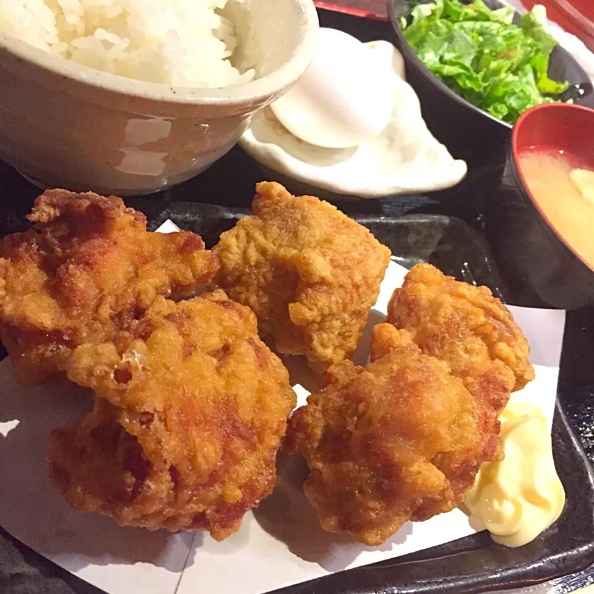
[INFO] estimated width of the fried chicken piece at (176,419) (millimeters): 62
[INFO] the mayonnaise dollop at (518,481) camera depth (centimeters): 29
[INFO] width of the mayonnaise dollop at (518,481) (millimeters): 28
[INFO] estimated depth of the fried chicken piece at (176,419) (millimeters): 230
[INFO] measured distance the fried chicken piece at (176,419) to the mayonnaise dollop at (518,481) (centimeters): 12
